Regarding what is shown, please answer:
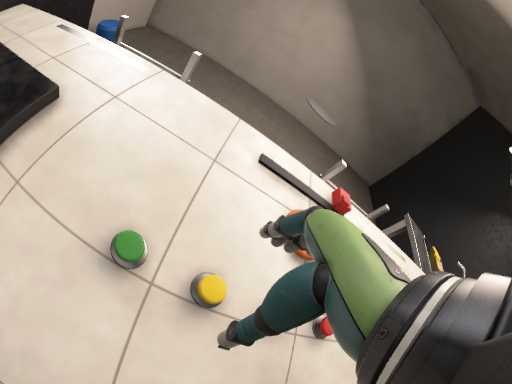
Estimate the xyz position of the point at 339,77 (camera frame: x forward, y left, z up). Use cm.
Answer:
(240.4, -114.6, 157.2)

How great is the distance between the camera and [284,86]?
2700 mm

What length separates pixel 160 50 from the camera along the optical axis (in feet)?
6.565

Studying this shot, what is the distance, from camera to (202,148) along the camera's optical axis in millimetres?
390

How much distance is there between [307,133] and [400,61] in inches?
71.00

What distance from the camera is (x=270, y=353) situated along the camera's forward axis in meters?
0.255

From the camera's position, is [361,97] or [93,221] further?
[361,97]

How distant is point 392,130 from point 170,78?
3.357m

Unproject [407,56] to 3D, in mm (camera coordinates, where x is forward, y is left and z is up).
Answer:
(1856, -2044, 1828)

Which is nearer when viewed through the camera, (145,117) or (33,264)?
(33,264)

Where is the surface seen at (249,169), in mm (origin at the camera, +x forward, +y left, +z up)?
(438, 14, 47)

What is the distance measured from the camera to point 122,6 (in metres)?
1.414

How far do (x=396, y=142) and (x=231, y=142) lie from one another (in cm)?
343.1

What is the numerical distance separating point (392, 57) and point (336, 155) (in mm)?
1824

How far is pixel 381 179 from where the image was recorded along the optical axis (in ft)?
10.766

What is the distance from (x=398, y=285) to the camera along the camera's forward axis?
64 mm

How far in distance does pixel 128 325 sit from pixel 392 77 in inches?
131.39

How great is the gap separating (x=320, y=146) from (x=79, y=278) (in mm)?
3183

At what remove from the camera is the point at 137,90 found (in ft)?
1.188

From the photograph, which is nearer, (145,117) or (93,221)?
(93,221)

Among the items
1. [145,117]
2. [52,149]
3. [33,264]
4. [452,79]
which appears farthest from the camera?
[452,79]

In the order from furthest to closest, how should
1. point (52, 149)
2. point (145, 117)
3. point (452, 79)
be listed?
point (452, 79), point (145, 117), point (52, 149)

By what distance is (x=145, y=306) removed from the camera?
0.669ft
